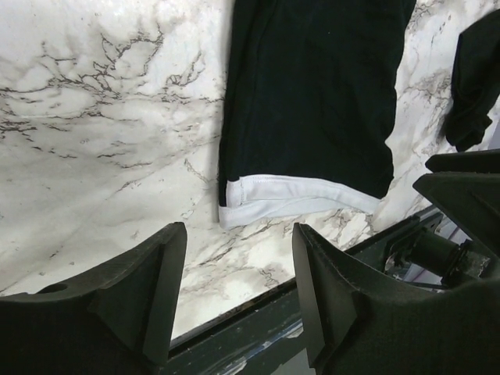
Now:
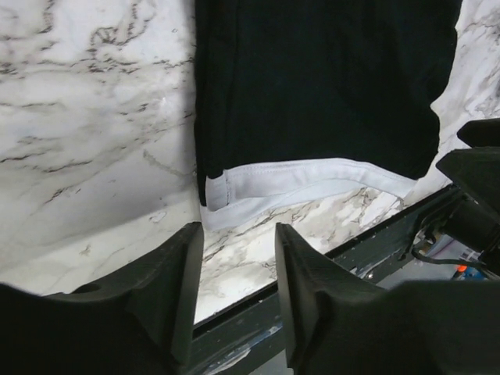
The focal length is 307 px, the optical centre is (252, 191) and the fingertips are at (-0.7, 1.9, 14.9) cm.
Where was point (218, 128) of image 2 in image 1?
[238, 145]
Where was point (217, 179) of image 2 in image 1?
[235, 183]
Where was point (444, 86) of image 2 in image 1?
[392, 128]
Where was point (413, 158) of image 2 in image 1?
[375, 181]
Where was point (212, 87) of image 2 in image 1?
[236, 116]
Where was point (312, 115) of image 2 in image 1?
[300, 143]
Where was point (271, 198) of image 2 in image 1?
[272, 203]
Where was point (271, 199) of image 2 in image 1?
[271, 206]
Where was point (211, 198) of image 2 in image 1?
[230, 196]
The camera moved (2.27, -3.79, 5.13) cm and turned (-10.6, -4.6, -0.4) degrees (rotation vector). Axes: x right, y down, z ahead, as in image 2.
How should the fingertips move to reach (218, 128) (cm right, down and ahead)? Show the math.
Match in image 1: (238, 145)
Lens distortion: small
Corrected for the turn = (238, 145) rotated by (10.6, 4.6, 0.4) degrees = (263, 85)
Disparity in x = 263 - 218 = 45 px
Pixels from centre = 263 - 252 = 11 px
Depth = (focal length * move right - pixels from centre * move ahead) / disparity = (307 * 2.27 - 11 * 5.13) / 45 = (696.89 - 56.43) / 45 = 640.46 / 45 = 14.2 cm
Right of the camera = (x - centre x) * depth / focal length = (218 - 252) * 14.2 / 307 = -1.6 cm
Down from the camera = (y - centre y) * depth / focal length = (128 - 191) * 14.2 / 307 = -2.9 cm
From the fingertips = (right, down, depth) - fingertips = (-1.6, -2.9, 14.2) - (-0.7, 1.9, 14.9) = (-0.9, -4.8, -0.7) cm
Is that point where the fingertips would close? no
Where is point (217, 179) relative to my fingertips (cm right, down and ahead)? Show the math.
Match in image 1: (235, 183)
Lens distortion: small
Corrected for the turn = (235, 183) rotated by (10.6, 4.6, 0.4) degrees = (260, 125)
Disparity in y = 125 - 179 = -54 px
Pixels from centre = 125 - 191 = -66 px
Depth = (focal length * move down - pixels from centre * move ahead) / disparity = (307 * (-3.79) - (-66) * 5.13) / (-54) = (-1163.53 - (-338.58)) / (-54) = -824.95 / (-54) = 15.3 cm
Right of the camera = (x - centre x) * depth / focal length = (217 - 252) * 15.3 / 307 = -1.7 cm
Down from the camera = (y - centre y) * depth / focal length = (179 - 191) * 15.3 / 307 = -0.6 cm
From the fingertips = (right, down, depth) - fingertips = (-1.7, -0.6, 15.3) - (-0.7, 1.9, 14.9) = (-1.0, -2.5, 0.4) cm
Is that point where the fingertips would close? no
